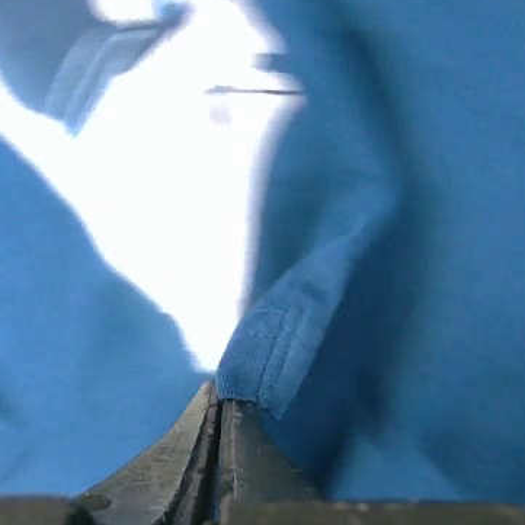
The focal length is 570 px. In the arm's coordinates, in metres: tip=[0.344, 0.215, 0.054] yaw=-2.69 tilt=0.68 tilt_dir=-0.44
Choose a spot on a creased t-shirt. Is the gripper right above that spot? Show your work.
Creased t-shirt: pixel (470, 325)
Spot straight below the gripper: (277, 351)
Gap right in the picture ≈ 0.055 m
Gap up in the picture ≈ 0.019 m
Picture right, in the arm's axes = (cos(yaw), sin(yaw)) = (cos(-2.69), sin(-2.69)) = (-0.900, -0.436)
Picture up, in the arm's axes = (-sin(yaw), cos(yaw)) = (0.436, -0.900)
Move = gap right × picture right + gap up × picture up = 0.055 × (-0.900, -0.436) + 0.019 × (0.436, -0.900) = (-0.041, -0.041) m
Target = tip + move = (0.344, 0.215) + (-0.041, -0.041) = (0.303, 0.174) m
Length of the move = √((-0.041)² + (-0.041)²) = 0.058 m
Lined up (within 0.02 m)? 0.058 ≥ 0.02, so no
